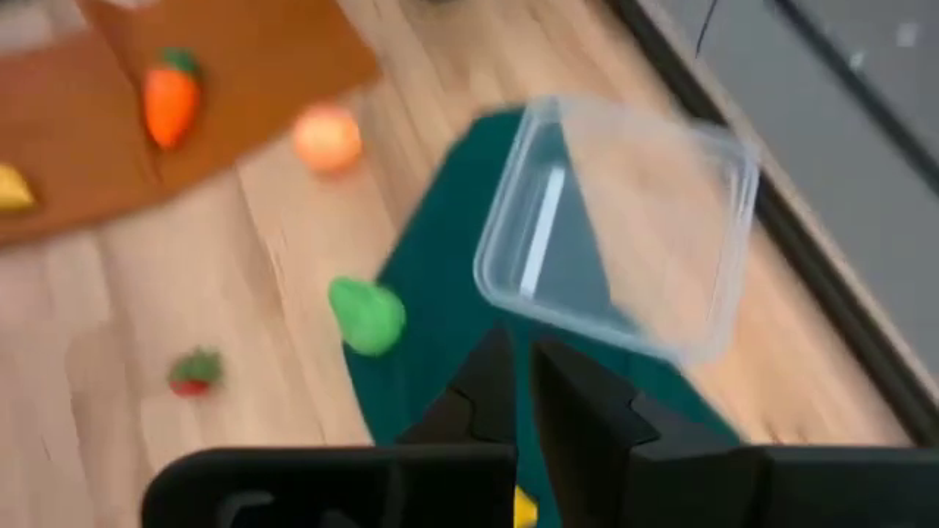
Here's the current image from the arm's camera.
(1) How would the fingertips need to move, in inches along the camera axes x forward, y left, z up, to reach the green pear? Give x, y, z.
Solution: (9.2, 3.2, -0.3)
